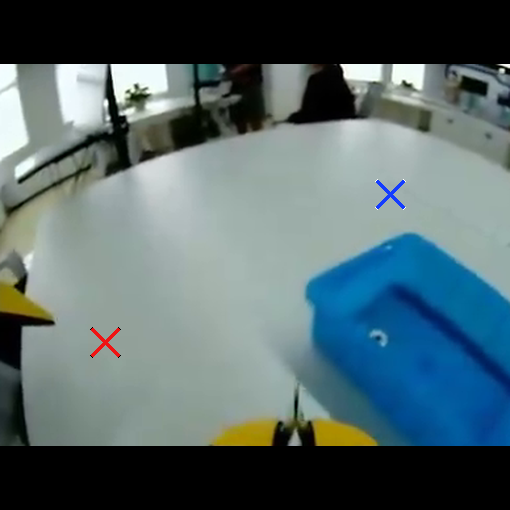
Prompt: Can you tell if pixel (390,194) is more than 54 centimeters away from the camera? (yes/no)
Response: no

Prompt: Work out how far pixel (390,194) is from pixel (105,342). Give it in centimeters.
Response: 41.8

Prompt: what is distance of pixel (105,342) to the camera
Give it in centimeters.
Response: 21.3

